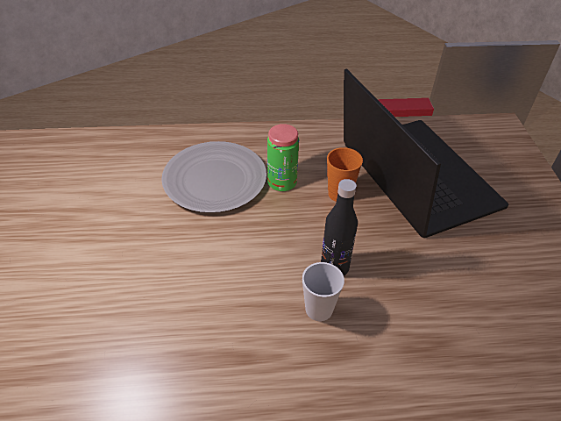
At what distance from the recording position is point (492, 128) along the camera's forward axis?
1.367 metres

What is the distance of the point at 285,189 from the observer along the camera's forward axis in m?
1.174

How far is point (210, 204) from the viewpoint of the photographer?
1.138 metres

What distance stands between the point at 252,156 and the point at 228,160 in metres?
0.063

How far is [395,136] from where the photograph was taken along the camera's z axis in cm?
102.8

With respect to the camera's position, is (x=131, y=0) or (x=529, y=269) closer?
(x=529, y=269)

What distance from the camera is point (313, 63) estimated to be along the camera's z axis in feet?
11.018

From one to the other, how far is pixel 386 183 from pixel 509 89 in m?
1.867

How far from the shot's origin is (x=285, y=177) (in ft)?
3.764

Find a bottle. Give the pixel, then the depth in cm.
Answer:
(341, 229), 91.3 cm

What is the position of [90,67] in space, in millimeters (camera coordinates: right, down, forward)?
(-1227, -921, 3249)

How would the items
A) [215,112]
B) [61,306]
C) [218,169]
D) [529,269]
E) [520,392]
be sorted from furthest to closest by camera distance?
[215,112]
[218,169]
[529,269]
[61,306]
[520,392]

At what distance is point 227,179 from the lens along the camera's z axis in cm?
120.6

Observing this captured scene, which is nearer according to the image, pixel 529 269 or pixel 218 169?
pixel 529 269

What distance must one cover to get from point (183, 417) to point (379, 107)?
0.699 m

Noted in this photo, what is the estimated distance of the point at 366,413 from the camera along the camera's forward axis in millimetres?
830

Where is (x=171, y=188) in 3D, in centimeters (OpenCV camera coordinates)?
(-25.3, -5.2, 116.6)

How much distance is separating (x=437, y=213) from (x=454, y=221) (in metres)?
0.040
